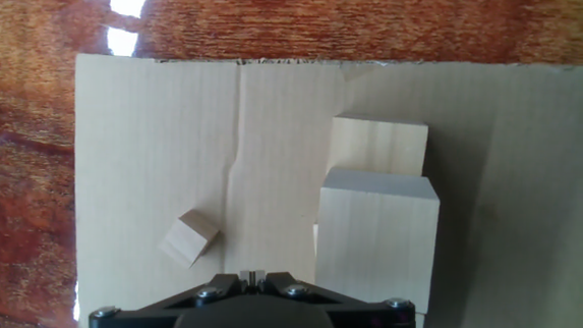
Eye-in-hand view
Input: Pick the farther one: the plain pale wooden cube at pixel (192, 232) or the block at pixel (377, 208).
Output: plain pale wooden cube
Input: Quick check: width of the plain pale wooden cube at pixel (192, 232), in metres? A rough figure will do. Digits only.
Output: 0.03
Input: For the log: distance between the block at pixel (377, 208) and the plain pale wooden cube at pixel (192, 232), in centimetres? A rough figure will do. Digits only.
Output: 17
